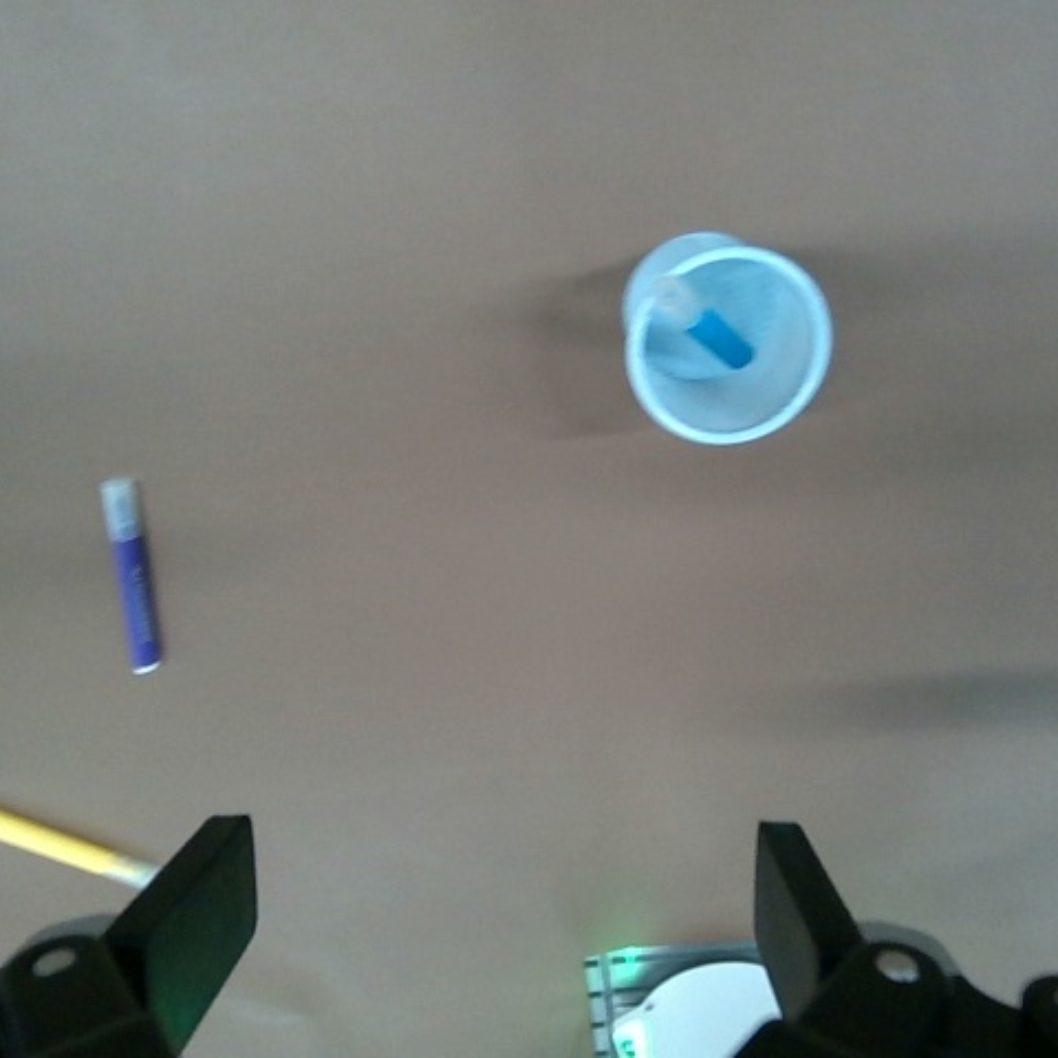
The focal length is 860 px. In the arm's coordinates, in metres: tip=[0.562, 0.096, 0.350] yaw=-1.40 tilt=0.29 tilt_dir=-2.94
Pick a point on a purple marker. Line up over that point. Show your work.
Purple marker: pixel (120, 490)
Going straight down, the gripper lands at: (537, 390)
Gap right in the picture ≈ -0.251 m
Gap up in the picture ≈ -0.056 m
Picture right, in the arm's axes = (cos(yaw), sin(yaw)) = (cos(-1.40), sin(-1.40)) = (0.170, -0.985)
Picture up, in the arm's axes = (-sin(yaw), cos(yaw)) = (0.985, 0.170)
Move = gap right × picture right + gap up × picture up = -0.251 × (0.170, -0.985) + (-0.056) × (0.985, 0.170) = (-0.098, 0.238) m
New position = tip + move = (0.562, 0.096) + (-0.098, 0.238) = (0.464, 0.334) m
Distance to move = √((-0.098)² + 0.238²) = 0.257 m
Lined up before moving (within 0.02 m)? 0.257 ≥ 0.02, so no
